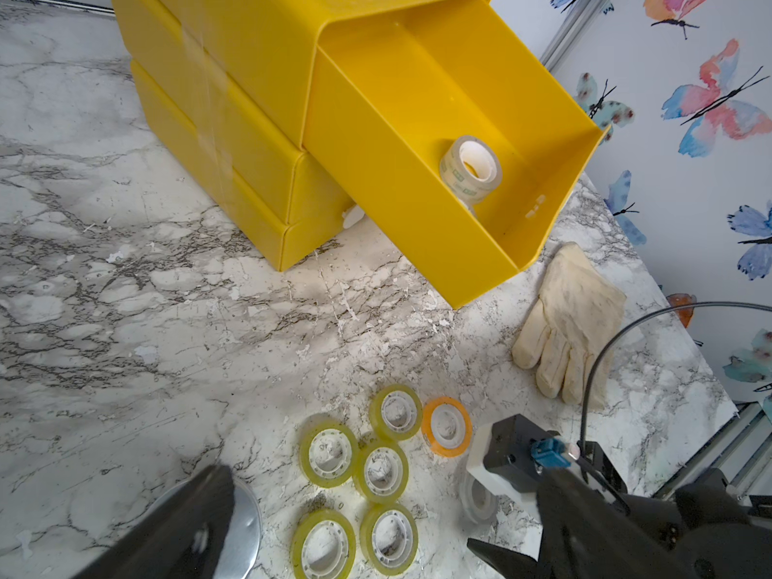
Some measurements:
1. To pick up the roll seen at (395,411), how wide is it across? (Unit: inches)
2.0
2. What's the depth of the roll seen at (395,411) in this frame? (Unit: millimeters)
317
